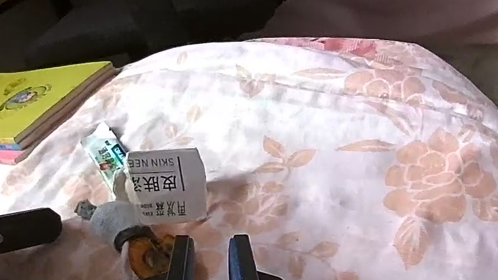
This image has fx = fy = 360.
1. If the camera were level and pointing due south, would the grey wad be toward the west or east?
East
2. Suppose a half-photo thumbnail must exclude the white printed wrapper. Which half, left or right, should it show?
Right
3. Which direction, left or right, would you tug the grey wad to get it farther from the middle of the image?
Left
